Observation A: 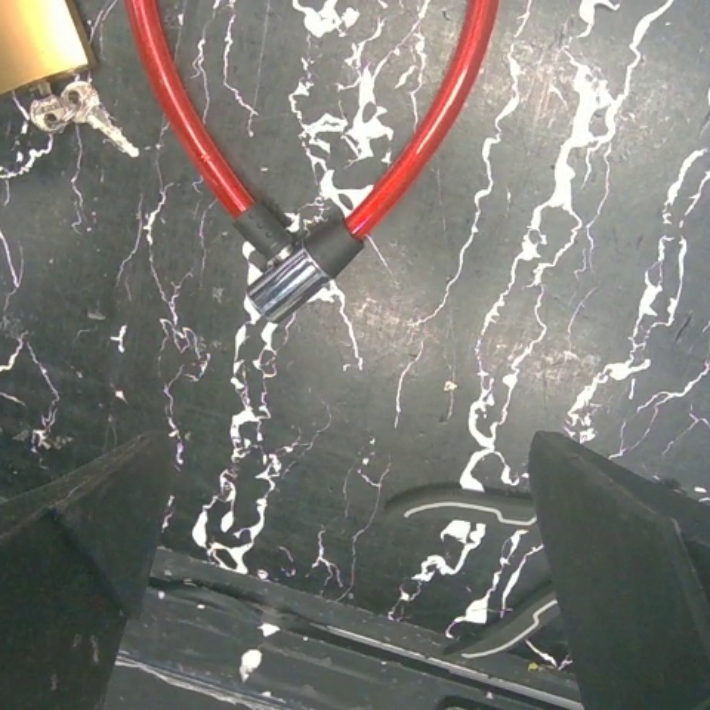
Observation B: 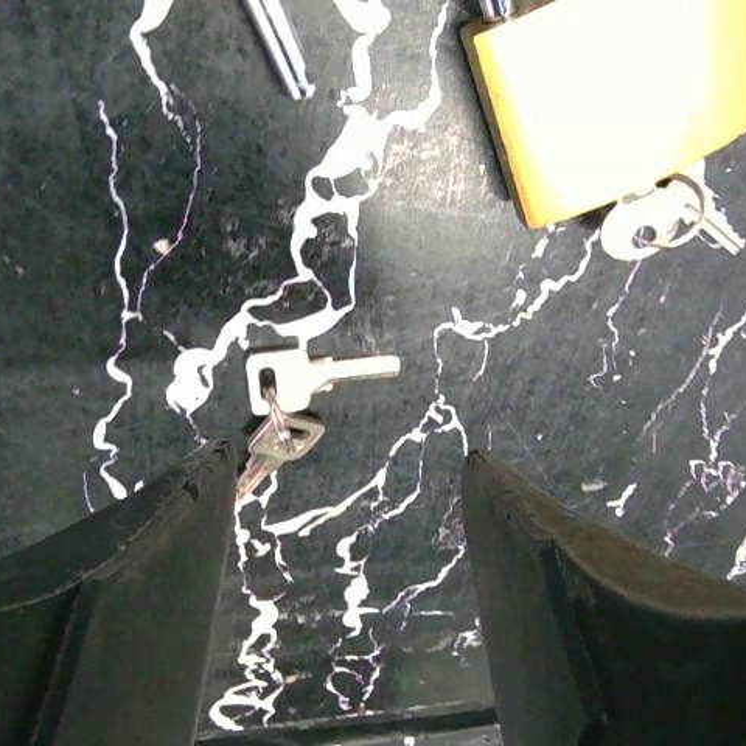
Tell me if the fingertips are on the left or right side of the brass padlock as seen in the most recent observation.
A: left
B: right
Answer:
A
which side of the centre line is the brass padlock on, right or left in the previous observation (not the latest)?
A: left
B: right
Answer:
A
